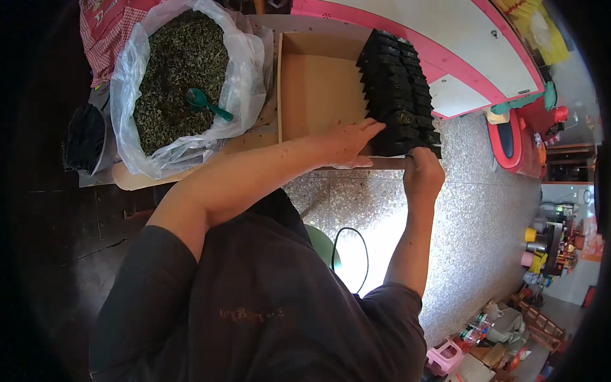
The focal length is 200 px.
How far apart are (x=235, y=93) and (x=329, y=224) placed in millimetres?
811

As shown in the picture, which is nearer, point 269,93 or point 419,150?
point 419,150

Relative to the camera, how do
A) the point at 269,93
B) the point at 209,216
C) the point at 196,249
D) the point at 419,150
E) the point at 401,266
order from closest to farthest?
the point at 196,249 < the point at 209,216 < the point at 419,150 < the point at 401,266 < the point at 269,93

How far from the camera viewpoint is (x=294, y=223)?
46.1 centimetres

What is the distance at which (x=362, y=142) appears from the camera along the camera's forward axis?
31.1 cm

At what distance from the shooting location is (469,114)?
45.61 inches

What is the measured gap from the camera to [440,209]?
115.9 cm

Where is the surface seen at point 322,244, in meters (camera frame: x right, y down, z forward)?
(0.046, 0.142, 0.512)

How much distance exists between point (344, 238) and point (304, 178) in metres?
0.382

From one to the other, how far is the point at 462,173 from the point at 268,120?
5.106 feet

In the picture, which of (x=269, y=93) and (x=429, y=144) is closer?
(x=429, y=144)

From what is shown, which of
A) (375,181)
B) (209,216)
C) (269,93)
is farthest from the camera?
(375,181)

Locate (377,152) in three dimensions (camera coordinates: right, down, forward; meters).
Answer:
(0.161, -0.086, 0.415)

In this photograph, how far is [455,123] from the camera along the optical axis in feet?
3.854

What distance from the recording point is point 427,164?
265mm

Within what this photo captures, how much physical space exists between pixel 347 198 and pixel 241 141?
731 mm

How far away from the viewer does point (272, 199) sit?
0.464 m

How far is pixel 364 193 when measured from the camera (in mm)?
1027

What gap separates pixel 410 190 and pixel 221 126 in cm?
33.6

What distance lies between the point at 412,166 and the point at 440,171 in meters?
0.052

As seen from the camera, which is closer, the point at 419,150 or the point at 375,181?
the point at 419,150

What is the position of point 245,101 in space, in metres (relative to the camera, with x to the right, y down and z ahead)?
(-0.101, -0.148, 0.292)

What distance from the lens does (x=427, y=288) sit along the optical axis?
1179 mm
